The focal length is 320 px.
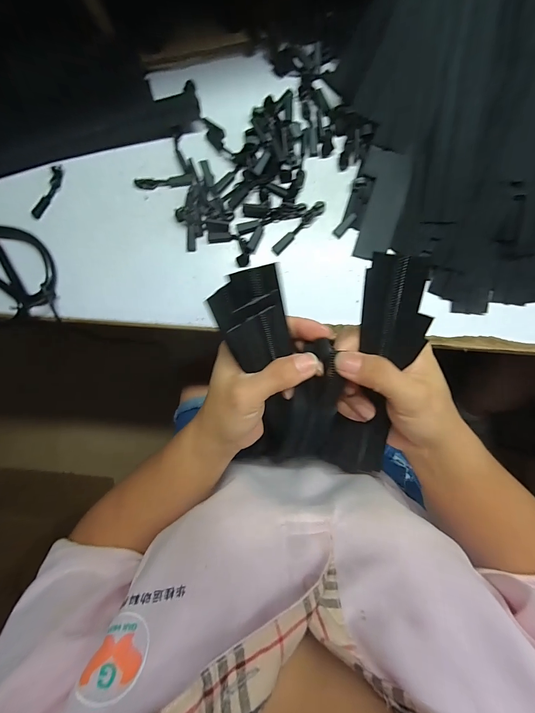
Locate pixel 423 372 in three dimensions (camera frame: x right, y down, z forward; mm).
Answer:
(103, 11, 208)

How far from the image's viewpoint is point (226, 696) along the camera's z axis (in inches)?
5.53

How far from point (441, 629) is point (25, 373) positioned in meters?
1.30

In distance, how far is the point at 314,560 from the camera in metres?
0.20

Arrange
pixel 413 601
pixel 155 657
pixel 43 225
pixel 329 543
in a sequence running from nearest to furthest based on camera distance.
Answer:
pixel 155 657 < pixel 413 601 < pixel 329 543 < pixel 43 225

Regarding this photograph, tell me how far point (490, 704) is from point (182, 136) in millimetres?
457

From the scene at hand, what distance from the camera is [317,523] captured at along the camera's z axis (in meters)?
0.22

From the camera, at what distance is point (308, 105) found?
299 millimetres

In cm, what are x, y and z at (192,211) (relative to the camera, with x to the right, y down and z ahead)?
(-7.3, -14.1, 30.8)

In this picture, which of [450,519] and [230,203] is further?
[230,203]

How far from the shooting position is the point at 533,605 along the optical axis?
202 millimetres

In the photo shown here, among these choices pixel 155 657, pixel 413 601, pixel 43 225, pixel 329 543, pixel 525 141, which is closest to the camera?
pixel 155 657

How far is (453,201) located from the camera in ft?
0.87

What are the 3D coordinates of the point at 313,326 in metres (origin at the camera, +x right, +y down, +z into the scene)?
(0.030, -0.020, 0.210)

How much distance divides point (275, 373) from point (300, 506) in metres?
0.11

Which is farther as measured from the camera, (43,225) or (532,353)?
(43,225)

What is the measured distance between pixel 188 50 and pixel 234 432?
36.2cm

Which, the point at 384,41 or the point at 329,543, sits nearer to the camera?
the point at 329,543

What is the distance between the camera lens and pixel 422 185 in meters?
0.27

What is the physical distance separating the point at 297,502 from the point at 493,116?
1.090ft

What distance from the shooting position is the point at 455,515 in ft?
0.83

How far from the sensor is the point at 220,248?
0.31 metres
